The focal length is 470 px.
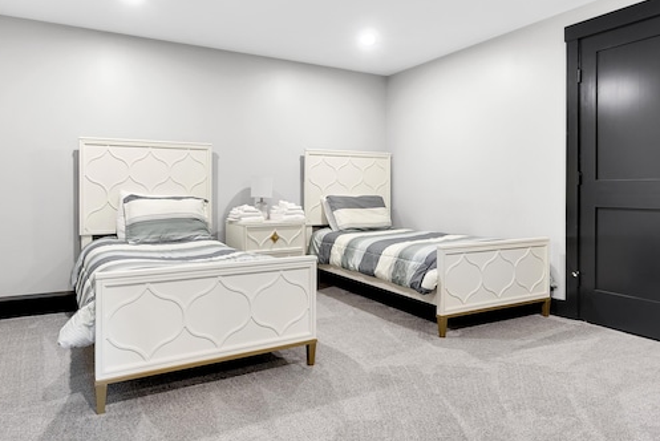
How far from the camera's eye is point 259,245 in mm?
4337

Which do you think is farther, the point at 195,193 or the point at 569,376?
the point at 195,193

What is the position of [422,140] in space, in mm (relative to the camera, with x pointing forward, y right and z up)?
(5207, 1039, 905)

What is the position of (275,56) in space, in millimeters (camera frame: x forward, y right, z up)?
(4871, -581, 1749)

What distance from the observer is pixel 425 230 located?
5.21 meters

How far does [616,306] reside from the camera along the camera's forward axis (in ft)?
11.5

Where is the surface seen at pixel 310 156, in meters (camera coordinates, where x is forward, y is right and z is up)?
(5.09, -0.22, 0.71)

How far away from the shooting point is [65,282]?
13.2 ft

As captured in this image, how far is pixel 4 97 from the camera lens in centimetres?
371

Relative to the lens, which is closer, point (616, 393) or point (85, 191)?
point (616, 393)

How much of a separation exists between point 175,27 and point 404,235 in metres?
2.80

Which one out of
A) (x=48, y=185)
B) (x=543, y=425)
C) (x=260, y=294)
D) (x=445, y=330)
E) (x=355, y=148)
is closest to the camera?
(x=543, y=425)

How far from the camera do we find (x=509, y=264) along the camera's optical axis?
3.58 m

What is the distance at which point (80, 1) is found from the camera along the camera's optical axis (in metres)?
3.42

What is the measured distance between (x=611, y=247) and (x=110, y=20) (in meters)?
4.37

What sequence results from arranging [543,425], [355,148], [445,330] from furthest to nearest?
[355,148] > [445,330] > [543,425]

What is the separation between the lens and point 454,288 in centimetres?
333

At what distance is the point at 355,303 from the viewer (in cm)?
429

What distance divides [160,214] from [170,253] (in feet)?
2.38

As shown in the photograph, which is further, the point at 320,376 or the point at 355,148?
the point at 355,148

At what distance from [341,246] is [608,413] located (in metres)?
2.66

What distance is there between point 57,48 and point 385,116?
140 inches

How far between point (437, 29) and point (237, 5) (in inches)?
69.7
